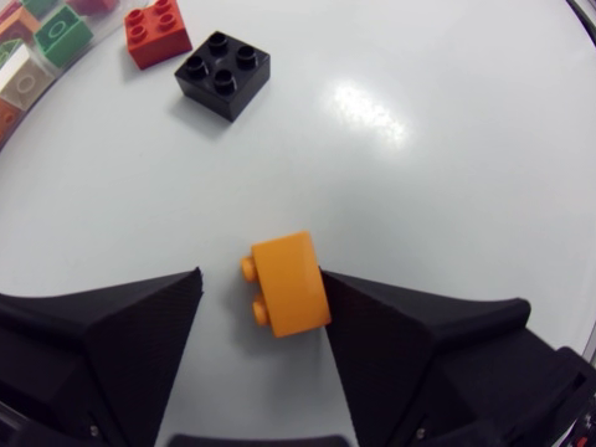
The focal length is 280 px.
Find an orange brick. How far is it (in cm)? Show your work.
Pixel: (288, 284)
Edge pixels: (260, 293), (320, 276)
Size in pixels = sqrt((320 - 260)^2 + (293 - 276)^2) = 62 px
True size ≈ 2.0 cm
Distance = focal length * true size / size in pixels = 280 * 2.0 / 62 = 9.0 cm
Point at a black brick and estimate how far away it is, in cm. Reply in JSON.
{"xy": [224, 72], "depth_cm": 10.9}
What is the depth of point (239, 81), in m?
0.11
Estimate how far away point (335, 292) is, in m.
0.09
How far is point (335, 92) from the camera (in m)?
0.13
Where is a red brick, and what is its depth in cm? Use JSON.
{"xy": [158, 30], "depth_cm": 11.8}
